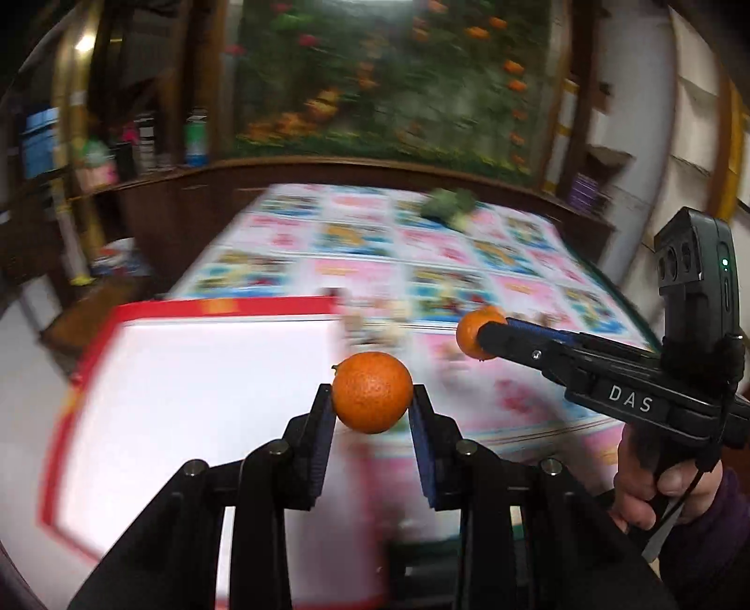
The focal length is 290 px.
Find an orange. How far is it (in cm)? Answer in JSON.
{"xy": [373, 388], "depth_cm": 10.1}
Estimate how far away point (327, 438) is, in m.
0.097
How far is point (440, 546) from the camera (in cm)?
14.5
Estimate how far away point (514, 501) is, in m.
0.061
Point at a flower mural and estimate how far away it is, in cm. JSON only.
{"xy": [441, 83], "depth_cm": 105.8}
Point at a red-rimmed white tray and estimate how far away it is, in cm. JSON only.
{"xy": [176, 382], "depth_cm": 21.0}
